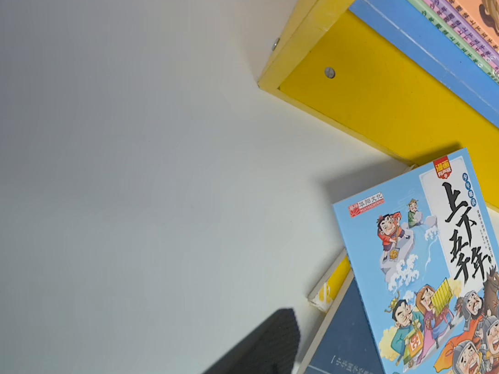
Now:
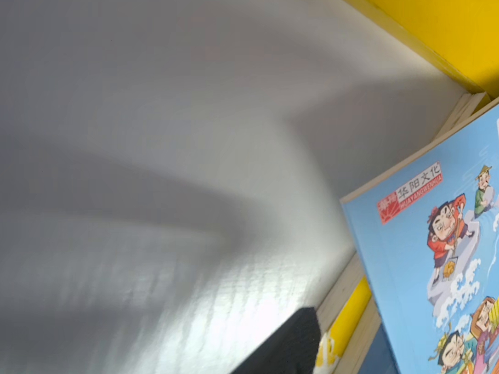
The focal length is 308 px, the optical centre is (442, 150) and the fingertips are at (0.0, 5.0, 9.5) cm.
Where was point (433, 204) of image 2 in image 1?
[379, 213]
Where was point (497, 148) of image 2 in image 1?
[421, 190]
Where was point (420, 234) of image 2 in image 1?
[373, 228]
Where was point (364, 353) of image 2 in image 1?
[343, 296]
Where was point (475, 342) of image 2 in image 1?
[422, 316]
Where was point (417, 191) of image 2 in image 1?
[369, 205]
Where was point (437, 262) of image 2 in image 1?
[385, 247]
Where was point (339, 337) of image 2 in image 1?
[332, 287]
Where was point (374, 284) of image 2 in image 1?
[348, 250]
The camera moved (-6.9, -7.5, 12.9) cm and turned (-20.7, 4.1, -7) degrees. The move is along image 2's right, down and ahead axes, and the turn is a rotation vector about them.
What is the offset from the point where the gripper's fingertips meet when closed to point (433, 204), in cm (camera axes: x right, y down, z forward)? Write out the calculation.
In image 1: (379, 213)
Lens distortion: small
With the camera's turn undone = (379, 213) rotated by (20.7, -4.1, 7) degrees = (355, 91)
Shift in y = 91 − 204 = -113 px
Pixels from centre = 91 − 150 = -59 px
Depth = (focal length × move down − pixels from centre × move ahead) / shift = (308 × (-7.5) − (-59) × 12.9) / (-113) = (-2310 − (-761.1)) / (-113) = -1548.9 / (-113) = 13.7 cm
Right of the camera ≈ -0.4 cm
Down from the camera ≈ 2.2 cm
From the fingertips = (right, down, depth) − fingertips = (-0.4, 2.2, 13.7) − (0.0, 5.0, 9.5) = (-0.4, -2.8, 4.2) cm
Is that point where the fingertips would close? no
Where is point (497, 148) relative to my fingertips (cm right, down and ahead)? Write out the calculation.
In image 1: (421, 190)
Lens distortion: small
With the camera's turn undone = (421, 190) rotated by (20.7, -4.1, 7) degrees = (400, 73)
Shift in x = 400 − 497 = -97 px
Pixels from centre = 400 − 442 = -42 px
Depth = (focal length × move right − pixels from centre × move ahead) / shift = (308 × (-6.9) − (-42) × 12.9) / (-97) = (-2125.2 − (-541.8)) / (-97) = -1583.4 / (-97) = 16.3 cm
Right of the camera = (x − centre x) × depth / focal length = (497 − 442) × 16.3 / 308 = 2.9 cm
Down from the camera = (y − centre y) × depth / focal length = (148 − 150) × 16.3 / 308 = -0.1 cm
From the fingertips = (right, down, depth) − fingertips = (2.9, -0.1, 16.3) − (0.0, 5.0, 9.5) = (2.9, -5.1, 6.8) cm
Is that point where the fingertips would close? no
